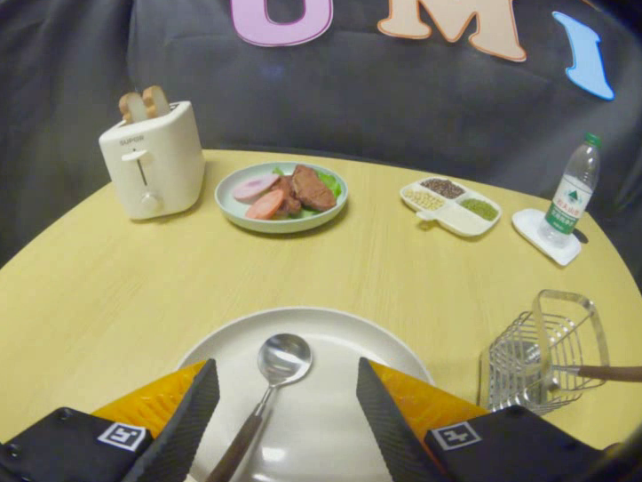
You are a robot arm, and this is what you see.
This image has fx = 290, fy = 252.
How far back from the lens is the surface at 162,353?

22.9 centimetres.

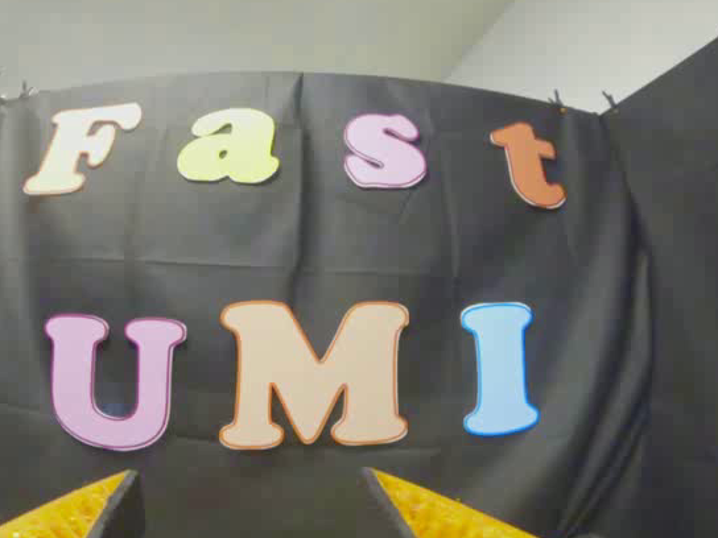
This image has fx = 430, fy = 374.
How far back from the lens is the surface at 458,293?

86.5 centimetres.

